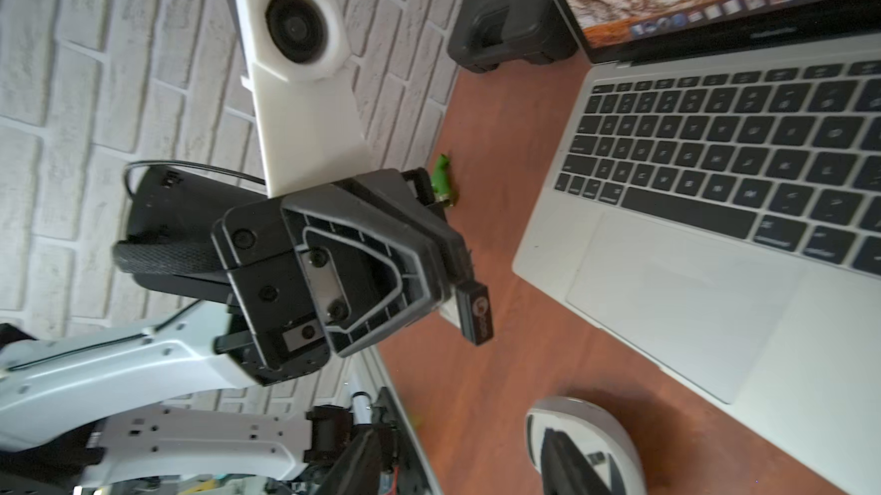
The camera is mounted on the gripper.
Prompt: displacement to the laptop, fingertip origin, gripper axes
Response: It's 0.173 m to the right, 0.013 m up and 0.134 m forward.

